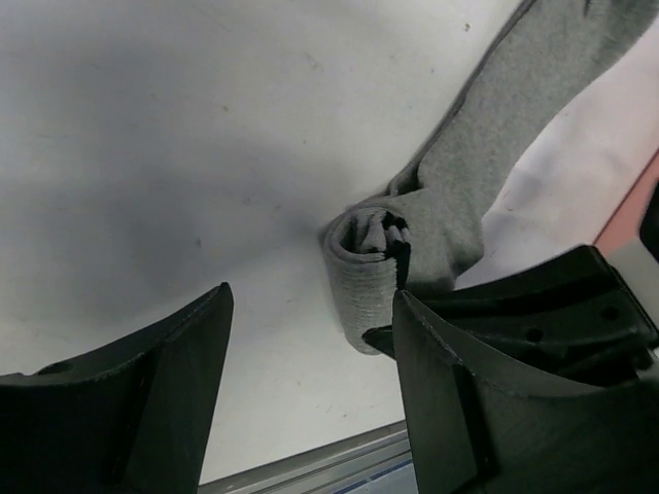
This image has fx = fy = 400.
Question: Sighting down the gripper, is the grey sock at 413,236 within 3 centimetres of that line? Answer yes or no.
Answer: no

Question: if the hand moves 9.2 centimetres straight ahead, does it still fall short of the grey sock at 413,236
Answer yes or no.
Answer: no

